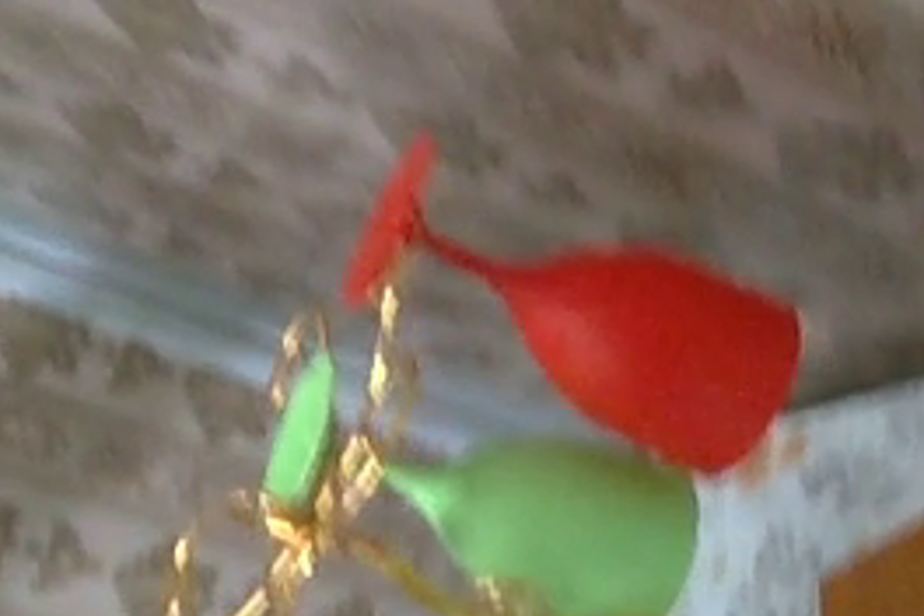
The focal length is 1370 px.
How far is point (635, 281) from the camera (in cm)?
53.6
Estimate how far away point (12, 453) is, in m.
0.89
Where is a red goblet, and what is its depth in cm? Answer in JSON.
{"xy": [642, 351], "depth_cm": 53.0}
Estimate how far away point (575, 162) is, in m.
0.64
